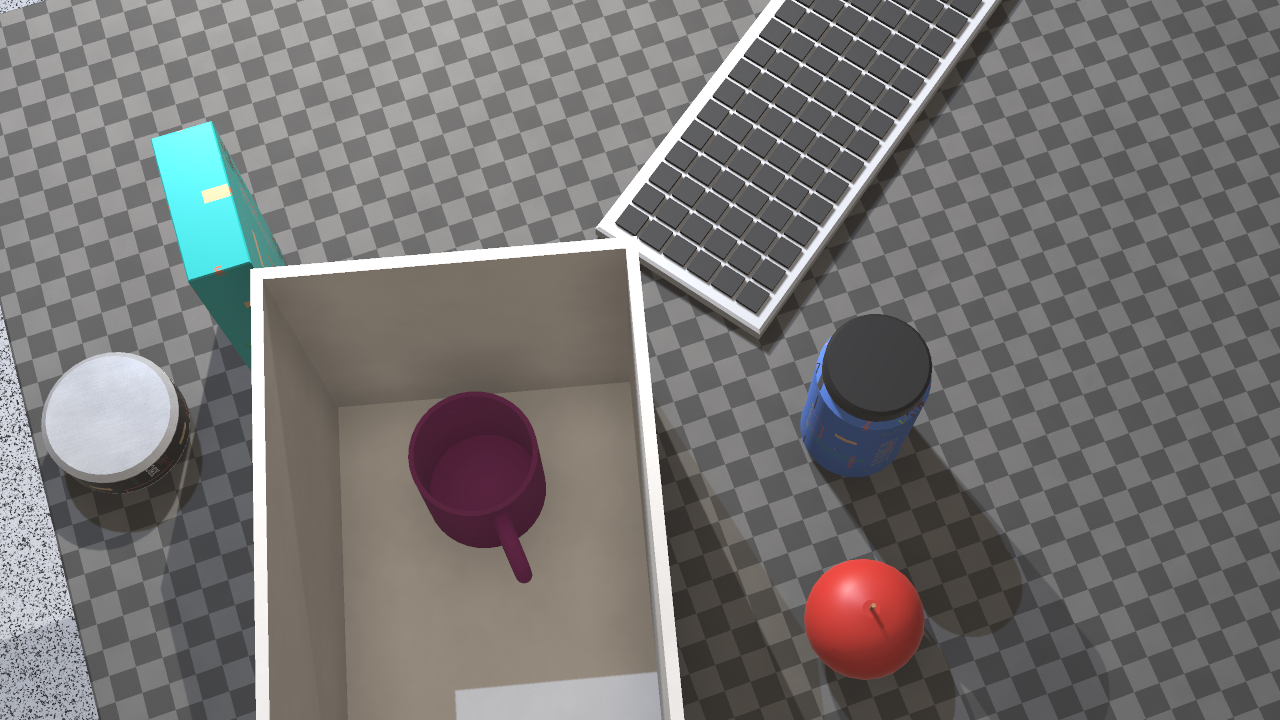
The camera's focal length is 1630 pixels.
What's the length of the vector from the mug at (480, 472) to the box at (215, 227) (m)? 0.238
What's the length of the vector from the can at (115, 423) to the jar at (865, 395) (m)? 0.460
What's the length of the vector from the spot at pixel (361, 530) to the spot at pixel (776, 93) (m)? 0.400
